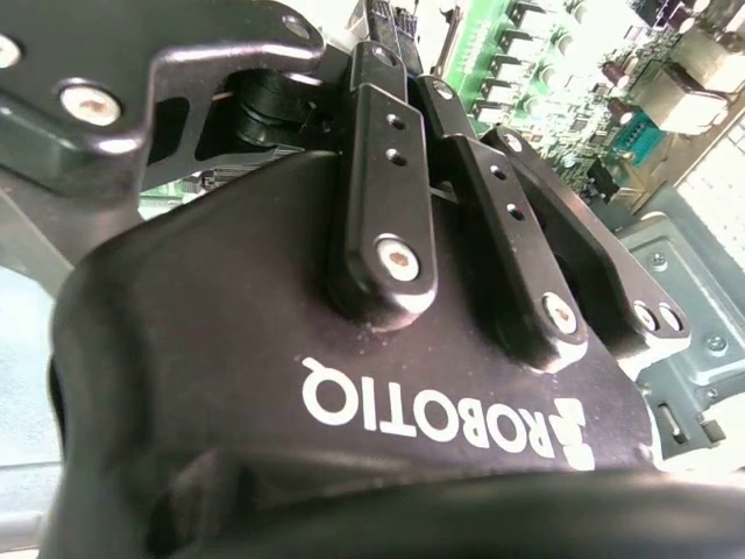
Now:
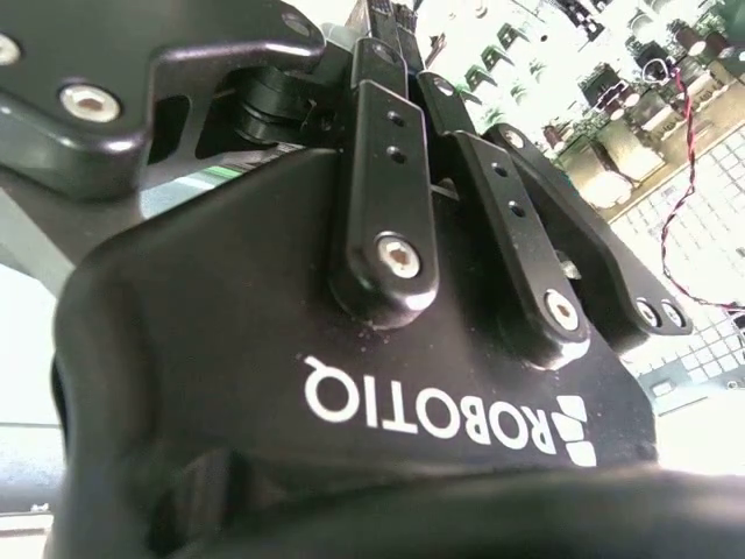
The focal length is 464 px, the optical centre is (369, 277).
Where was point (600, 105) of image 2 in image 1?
[660, 22]
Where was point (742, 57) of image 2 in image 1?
out of view
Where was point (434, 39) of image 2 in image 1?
[450, 13]
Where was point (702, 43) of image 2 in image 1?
out of view
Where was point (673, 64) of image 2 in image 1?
out of view
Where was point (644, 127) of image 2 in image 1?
[727, 29]
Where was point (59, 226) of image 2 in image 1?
moved
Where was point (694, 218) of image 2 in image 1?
out of view
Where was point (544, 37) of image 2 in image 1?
out of view
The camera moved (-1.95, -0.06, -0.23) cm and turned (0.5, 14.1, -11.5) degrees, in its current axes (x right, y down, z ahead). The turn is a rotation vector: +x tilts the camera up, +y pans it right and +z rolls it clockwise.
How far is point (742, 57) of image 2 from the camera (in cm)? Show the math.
Match in image 1: out of view, so can't triangulate
Estimated depth ≈ 19.6 cm
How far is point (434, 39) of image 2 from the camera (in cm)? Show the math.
Match in image 1: (450, 13)
Lens distortion: small
Corrected for the turn = (450, 13) rotated by (-0.5, -14.1, 11.5) degrees = (385, 34)
Disparity in x = 385 - 434 = -49 px
Pixels from centre = 385 - 369 = 16 px
Depth = (focal length * move right - pixels from centre * move ahead) / disparity = (464 * (-1.95) - 16 * (-0.23)) / (-49) = (-904.8 - (-3.68)) / (-49) = -901.12 / (-49) = 18.4 cm
